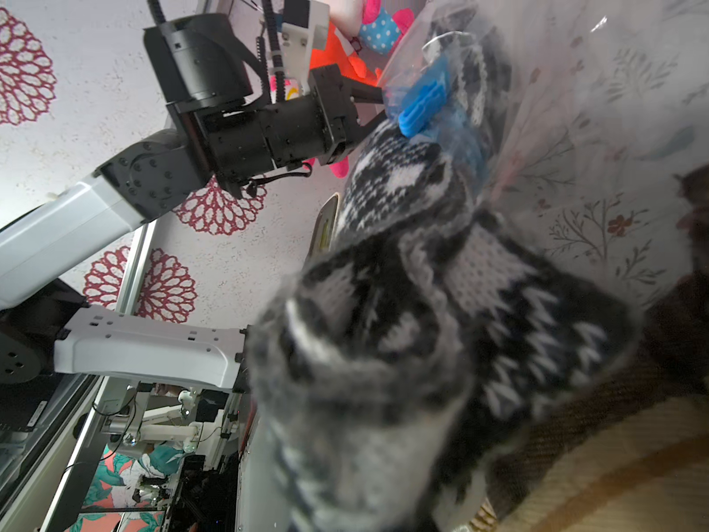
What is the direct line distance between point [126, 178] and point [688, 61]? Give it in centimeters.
roughly 41.5 centimeters
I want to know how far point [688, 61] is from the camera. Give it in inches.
Somewhere near 6.9 inches.
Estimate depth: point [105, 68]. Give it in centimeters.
53.6 centimeters.
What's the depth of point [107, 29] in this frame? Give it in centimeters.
About 52.0 centimeters.
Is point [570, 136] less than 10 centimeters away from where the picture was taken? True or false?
false
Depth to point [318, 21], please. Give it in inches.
Somewhere near 11.4 inches.
